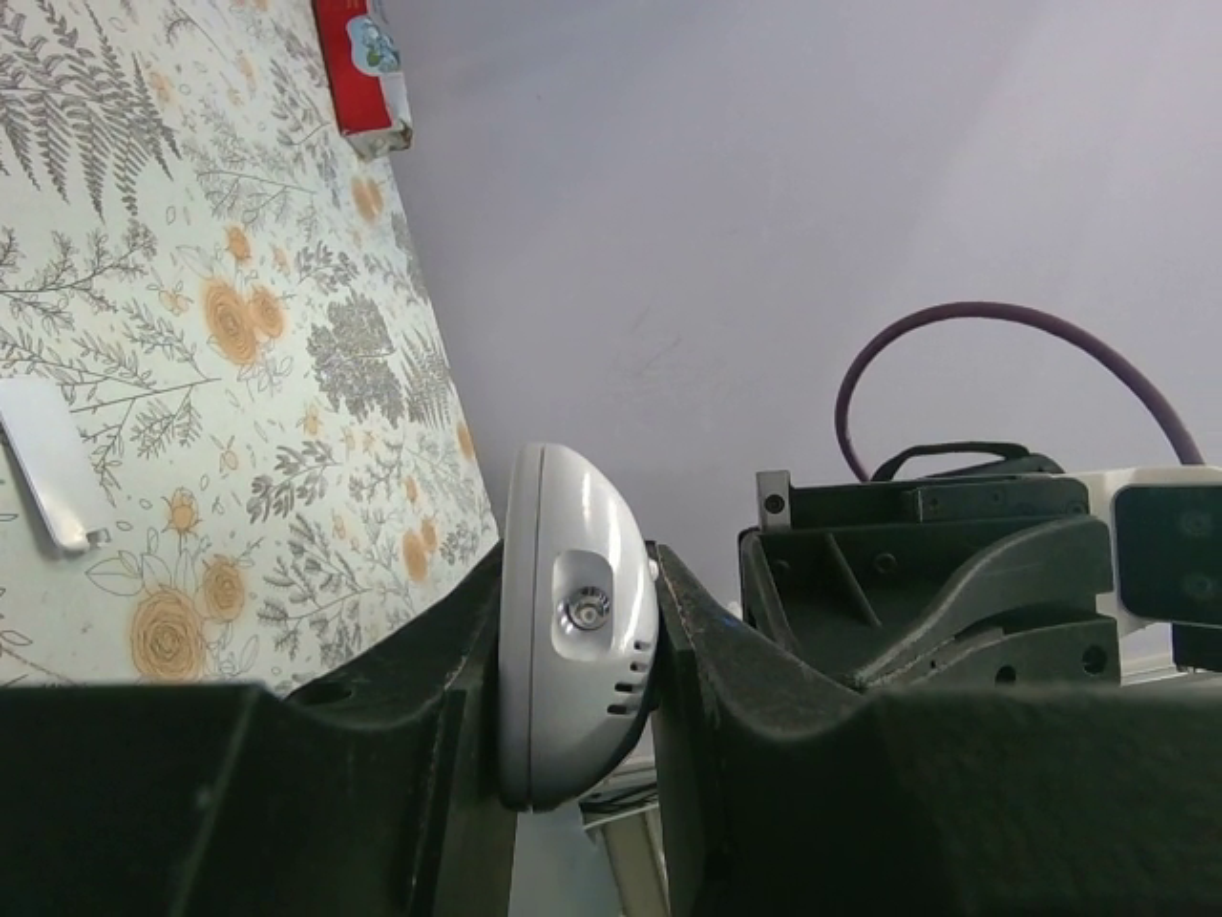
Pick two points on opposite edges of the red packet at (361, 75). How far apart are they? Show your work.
Physical size ≈ 6.0 cm
Endpoints: (331, 82), (400, 67)
Size in the image = √((400 - 331)² + (82 - 67)²) = 71 px
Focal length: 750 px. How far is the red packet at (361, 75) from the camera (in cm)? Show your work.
Distance = focal length · physical size / size in the image = 750 · 6.0 / 71 = 63.4 cm
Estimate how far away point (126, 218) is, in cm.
32.3
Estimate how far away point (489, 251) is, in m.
0.780
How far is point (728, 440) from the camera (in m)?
0.788
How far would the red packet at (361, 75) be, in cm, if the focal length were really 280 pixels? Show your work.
Distance = focal length · physical size / size in the image = 280 · 6.0 / 71 = 23.7 cm
